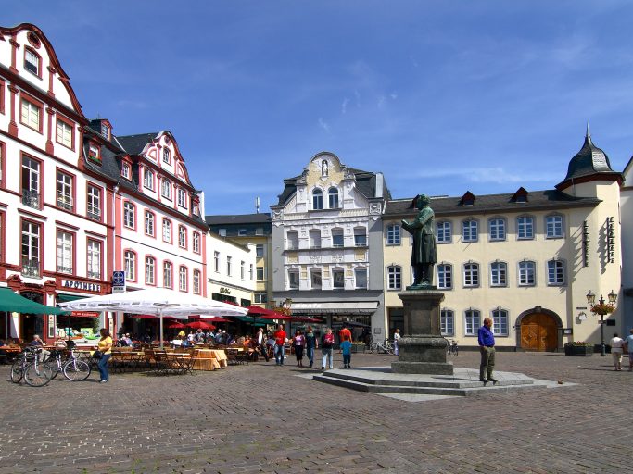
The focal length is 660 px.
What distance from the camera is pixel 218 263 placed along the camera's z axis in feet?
167

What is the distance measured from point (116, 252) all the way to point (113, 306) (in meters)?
15.3

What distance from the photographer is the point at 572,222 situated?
4395 cm

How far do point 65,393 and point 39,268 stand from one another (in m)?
15.7

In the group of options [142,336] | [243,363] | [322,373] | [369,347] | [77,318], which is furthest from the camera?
[369,347]

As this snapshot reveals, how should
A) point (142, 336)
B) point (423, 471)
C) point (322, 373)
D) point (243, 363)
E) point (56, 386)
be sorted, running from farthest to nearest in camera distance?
point (142, 336) > point (243, 363) > point (322, 373) > point (56, 386) > point (423, 471)

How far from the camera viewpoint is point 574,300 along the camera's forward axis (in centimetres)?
4317

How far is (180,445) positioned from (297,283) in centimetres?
4123

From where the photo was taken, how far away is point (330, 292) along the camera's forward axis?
48835mm

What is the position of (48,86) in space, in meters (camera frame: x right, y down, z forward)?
(-12.44, -7.00, 30.82)

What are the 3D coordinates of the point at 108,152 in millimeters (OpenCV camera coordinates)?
(-11740, -4796, 37487)

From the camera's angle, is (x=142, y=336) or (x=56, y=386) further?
(x=142, y=336)

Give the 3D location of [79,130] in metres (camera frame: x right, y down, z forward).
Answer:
(-11.91, -5.33, 33.30)

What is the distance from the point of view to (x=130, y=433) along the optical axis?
9643mm

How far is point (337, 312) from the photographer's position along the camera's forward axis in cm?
4833

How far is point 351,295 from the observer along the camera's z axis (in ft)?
159

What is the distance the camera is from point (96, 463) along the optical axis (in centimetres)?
773

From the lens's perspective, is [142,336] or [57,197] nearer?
[57,197]

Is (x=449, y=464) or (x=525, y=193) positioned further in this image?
(x=525, y=193)

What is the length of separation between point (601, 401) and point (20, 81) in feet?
84.6

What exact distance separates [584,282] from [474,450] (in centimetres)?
3801

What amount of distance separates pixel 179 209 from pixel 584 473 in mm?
39868

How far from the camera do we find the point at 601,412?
11970mm
